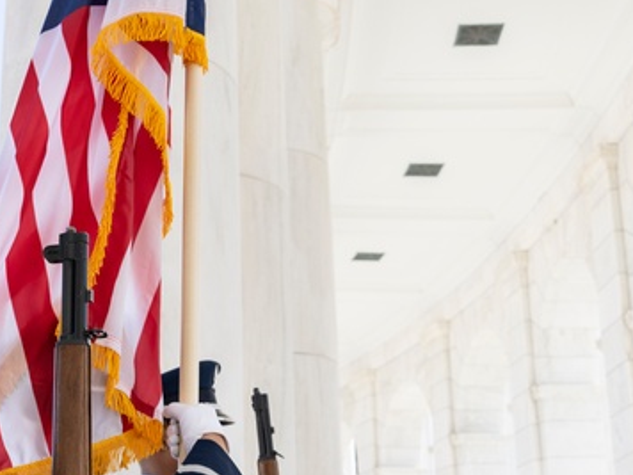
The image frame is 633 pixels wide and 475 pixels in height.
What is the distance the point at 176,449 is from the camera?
10.2ft

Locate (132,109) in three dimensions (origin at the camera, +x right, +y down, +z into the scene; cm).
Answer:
(-52, -36, 350)

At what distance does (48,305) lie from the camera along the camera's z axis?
3.29 meters

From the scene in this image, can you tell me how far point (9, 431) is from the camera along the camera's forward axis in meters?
3.17

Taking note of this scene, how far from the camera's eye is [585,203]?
56.2 feet

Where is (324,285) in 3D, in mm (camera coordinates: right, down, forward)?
(63, 385, 9684)

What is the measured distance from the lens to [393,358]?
26.6m

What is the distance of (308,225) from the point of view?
9.73 metres

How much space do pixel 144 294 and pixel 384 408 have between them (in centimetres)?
2408

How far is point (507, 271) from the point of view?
815 inches

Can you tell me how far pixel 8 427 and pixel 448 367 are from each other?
20743 millimetres

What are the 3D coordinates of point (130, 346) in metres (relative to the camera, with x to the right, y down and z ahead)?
(-0.51, 0.30, 3.34)

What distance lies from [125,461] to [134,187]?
0.79 m

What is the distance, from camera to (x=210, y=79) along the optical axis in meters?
4.96

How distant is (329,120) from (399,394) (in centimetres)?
1140

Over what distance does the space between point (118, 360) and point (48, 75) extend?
94cm

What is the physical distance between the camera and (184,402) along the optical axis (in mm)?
3018

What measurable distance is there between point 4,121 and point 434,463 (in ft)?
67.2
